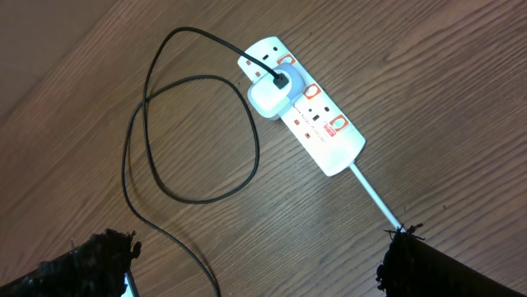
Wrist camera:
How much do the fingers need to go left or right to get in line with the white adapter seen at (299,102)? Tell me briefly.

About 4.7 cm right.

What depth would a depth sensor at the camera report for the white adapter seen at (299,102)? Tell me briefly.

Estimated at 34.6 cm.

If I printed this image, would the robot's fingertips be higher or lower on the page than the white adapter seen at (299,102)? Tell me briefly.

The robot's fingertips are lower in the image.

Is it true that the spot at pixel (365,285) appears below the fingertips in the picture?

Yes.

